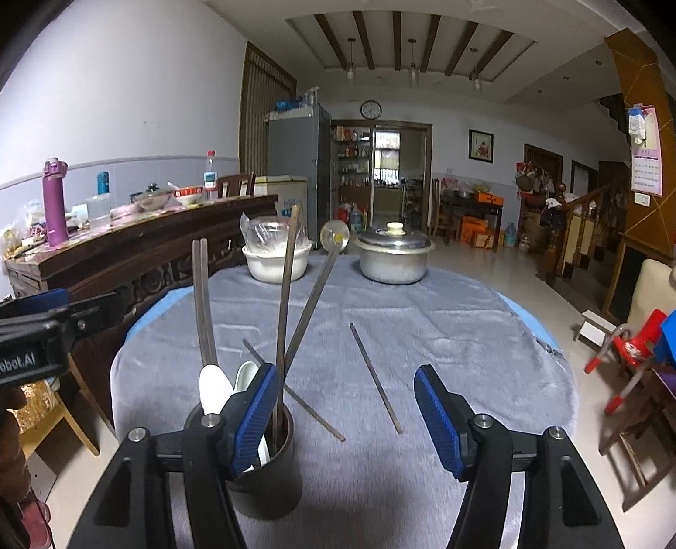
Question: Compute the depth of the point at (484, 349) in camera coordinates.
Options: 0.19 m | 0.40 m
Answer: 0.40 m

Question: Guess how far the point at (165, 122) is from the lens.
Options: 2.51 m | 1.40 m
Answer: 1.40 m

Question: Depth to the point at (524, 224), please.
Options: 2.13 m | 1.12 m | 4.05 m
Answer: 4.05 m

